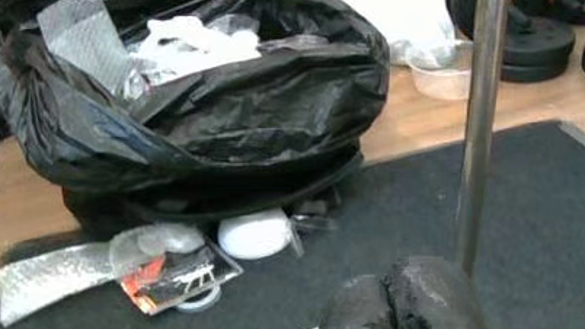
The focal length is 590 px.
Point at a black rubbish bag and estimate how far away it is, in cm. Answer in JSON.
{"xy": [245, 137], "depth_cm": 77.1}
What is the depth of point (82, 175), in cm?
68.0
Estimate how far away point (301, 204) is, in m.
0.820
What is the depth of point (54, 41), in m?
0.748
